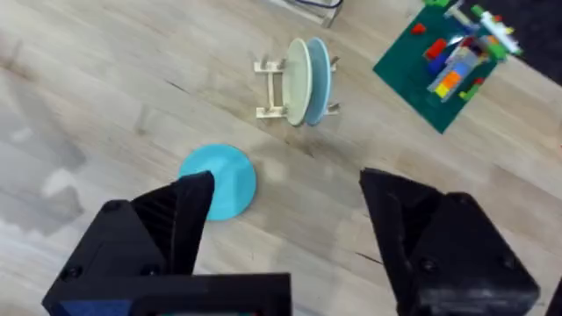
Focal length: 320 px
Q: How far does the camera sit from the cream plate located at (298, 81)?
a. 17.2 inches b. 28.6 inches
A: a.
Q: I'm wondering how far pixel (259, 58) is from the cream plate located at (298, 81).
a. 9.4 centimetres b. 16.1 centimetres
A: a.
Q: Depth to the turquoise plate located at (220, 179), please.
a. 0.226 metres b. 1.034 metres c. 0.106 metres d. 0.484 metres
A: d.
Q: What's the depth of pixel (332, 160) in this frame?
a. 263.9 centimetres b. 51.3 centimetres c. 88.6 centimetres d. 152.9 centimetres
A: b.
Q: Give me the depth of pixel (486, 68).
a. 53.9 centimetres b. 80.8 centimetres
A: a.
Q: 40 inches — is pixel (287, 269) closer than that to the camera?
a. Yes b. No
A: a.
